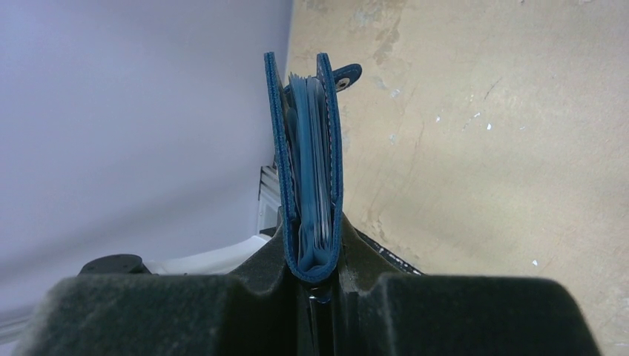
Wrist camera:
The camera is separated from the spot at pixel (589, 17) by 12.0 inches.
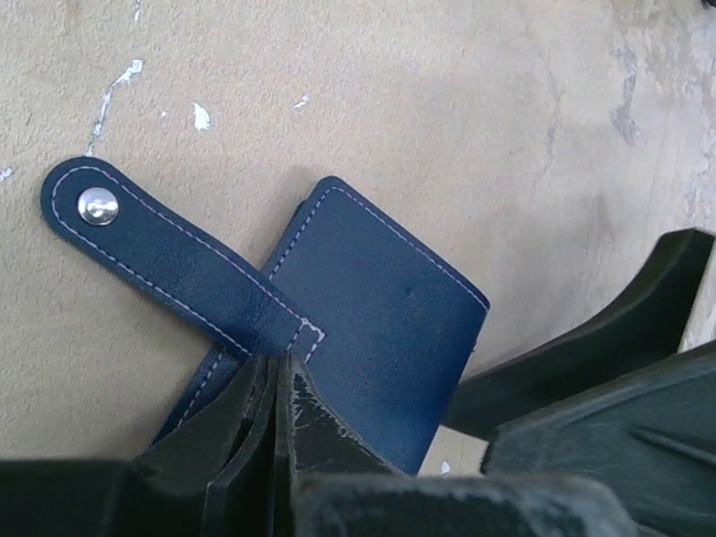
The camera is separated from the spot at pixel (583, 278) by 11.8 inches.
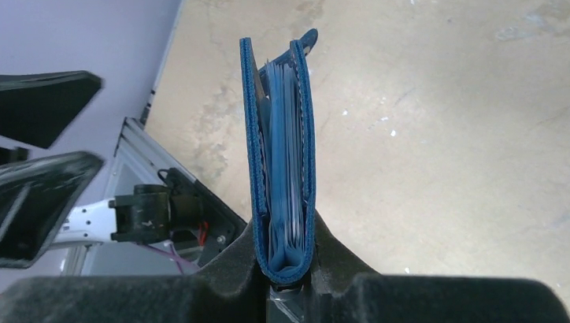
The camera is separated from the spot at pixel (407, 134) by 15.9 inches.
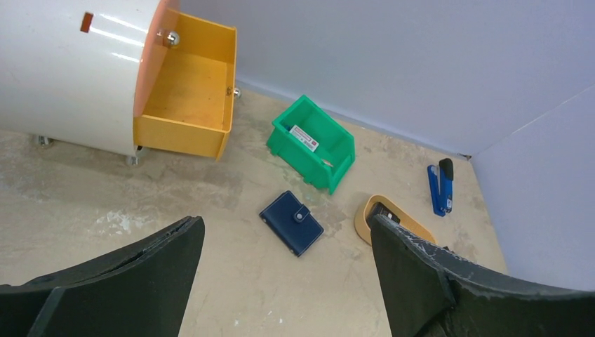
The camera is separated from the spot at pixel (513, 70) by 27.1 inches.
